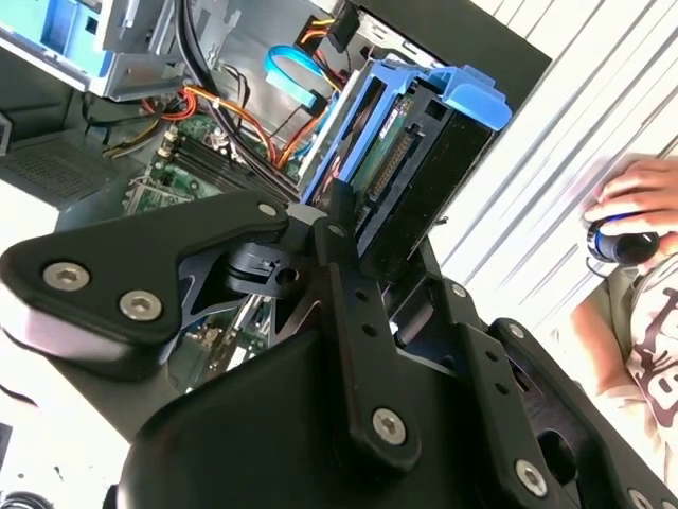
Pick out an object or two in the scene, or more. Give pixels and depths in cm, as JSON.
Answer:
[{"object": "disk", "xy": [413, 148], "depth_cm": 12.3}]

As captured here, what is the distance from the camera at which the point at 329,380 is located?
0.075 metres

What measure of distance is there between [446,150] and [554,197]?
41.4cm

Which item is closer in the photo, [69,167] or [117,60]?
[117,60]

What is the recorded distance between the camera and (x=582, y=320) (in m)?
0.698

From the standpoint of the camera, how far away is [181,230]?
0.089m

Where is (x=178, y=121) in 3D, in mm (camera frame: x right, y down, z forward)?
(-169, -139, 443)

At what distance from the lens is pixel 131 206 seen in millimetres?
459

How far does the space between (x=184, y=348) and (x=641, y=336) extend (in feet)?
2.288

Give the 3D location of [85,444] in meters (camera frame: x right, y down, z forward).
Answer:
(-0.039, 0.030, 0.065)

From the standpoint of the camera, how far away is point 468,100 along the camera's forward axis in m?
0.107

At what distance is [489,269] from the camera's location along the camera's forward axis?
509 mm

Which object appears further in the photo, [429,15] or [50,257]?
[429,15]

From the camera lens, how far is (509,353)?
111mm

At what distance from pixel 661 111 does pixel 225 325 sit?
21.43 inches

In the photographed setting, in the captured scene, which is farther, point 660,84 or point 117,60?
point 660,84

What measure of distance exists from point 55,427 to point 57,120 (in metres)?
0.483

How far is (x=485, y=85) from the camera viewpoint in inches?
4.37
